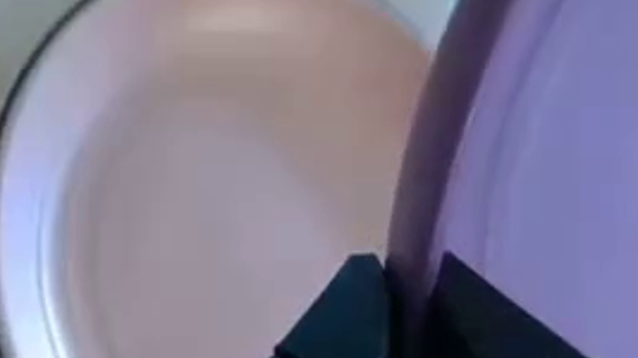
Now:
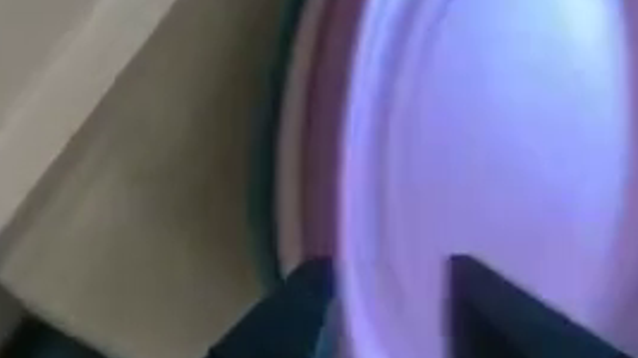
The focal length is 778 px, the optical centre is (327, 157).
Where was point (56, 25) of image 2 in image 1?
out of view
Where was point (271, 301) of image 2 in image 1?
on the gripper
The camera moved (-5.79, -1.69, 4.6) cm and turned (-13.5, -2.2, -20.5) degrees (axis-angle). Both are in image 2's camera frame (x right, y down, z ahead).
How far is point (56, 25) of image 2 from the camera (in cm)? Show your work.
In image 1: out of view, so can't triangulate
Estimated depth ≈ 29.0 cm
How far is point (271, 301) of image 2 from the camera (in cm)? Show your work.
In image 1: it moves with the camera, so can't triangulate
Estimated depth ≈ 8.7 cm
